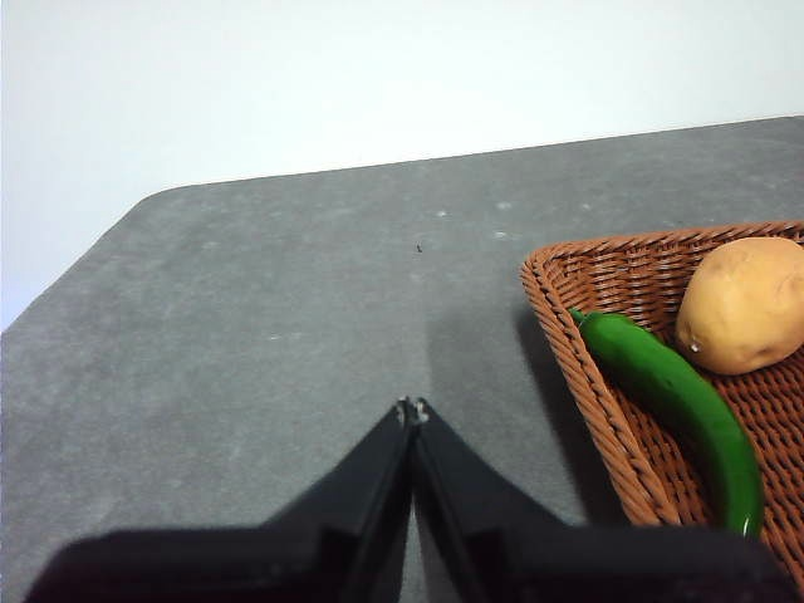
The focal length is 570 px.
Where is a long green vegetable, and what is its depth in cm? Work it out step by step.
Pixel: (685, 407)
Edges: (611, 313), (761, 522)
Span in pixels = sqrt((761 - 611)^2 + (522 - 313)^2) = 257 px
True span ≈ 12.6 cm
Distance = focal length * true span / span in pixels = 570 * 12.6 / 257 = 27.9 cm
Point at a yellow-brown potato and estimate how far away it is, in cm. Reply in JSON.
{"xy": [748, 305], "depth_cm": 27.9}
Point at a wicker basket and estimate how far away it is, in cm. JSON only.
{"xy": [565, 364], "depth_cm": 26.5}
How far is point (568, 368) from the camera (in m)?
0.26
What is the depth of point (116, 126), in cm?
71.3
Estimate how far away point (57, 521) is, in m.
0.28
